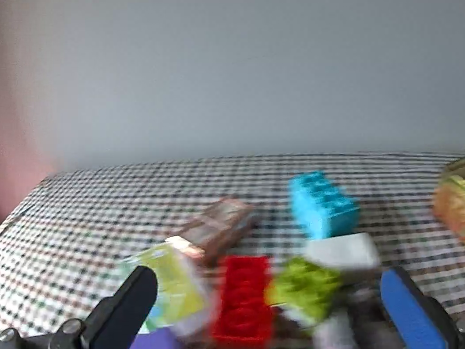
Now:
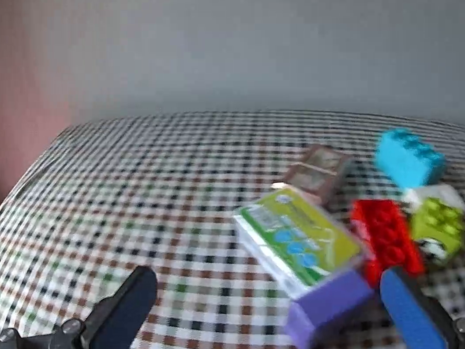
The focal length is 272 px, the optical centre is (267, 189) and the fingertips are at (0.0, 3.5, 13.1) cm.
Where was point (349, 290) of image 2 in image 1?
[156, 344]
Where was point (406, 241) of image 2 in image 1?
[263, 303]
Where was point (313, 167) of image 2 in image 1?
[208, 221]
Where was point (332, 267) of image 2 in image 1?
[174, 319]
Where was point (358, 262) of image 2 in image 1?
[200, 320]
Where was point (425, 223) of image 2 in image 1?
[281, 288]
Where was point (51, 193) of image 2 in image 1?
[23, 234]
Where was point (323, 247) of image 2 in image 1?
[172, 301]
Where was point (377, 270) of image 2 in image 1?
[216, 330]
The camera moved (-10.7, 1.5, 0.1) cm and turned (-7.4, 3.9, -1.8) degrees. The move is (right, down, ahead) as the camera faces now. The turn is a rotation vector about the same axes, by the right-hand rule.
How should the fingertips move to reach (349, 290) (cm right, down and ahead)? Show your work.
Match in image 1: (156, 344)
Lens distortion: too large to triangulate
Depth ~ 11.9 cm
Right of the camera ~ 3.9 cm
Down from the camera ~ 4.8 cm
Offset = (right, down, depth) - fingertips = (3.9, 4.8, 11.9) - (0.0, 3.5, 13.1) = (3.9, 1.3, -1.2) cm
Between the fingers? maybe
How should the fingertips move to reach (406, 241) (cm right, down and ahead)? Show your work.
Match in image 1: (263, 303)
Lens distortion: too large to triangulate
Depth ~ 16.0 cm
Right of the camera ~ 9.2 cm
Down from the camera ~ 3.4 cm
Offset = (right, down, depth) - fingertips = (9.2, 3.4, 16.0) - (0.0, 3.5, 13.1) = (9.2, -0.1, 2.9) cm
Between the fingers? no
